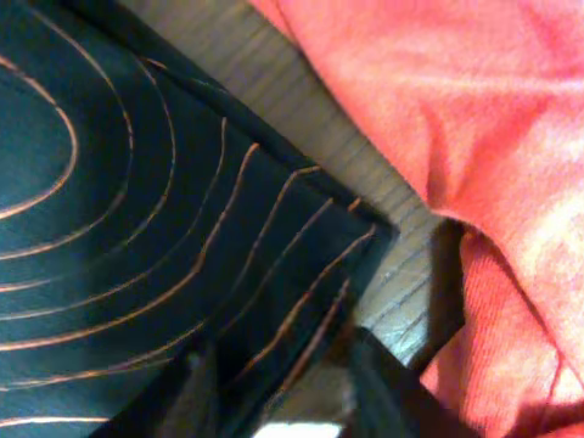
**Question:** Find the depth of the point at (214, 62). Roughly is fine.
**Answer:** 4 inches

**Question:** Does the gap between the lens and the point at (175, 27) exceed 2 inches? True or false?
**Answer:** True

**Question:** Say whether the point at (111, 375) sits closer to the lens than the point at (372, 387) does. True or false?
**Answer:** False

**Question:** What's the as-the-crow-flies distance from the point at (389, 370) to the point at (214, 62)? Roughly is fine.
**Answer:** 3 inches

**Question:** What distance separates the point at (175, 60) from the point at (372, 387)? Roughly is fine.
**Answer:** 3 inches

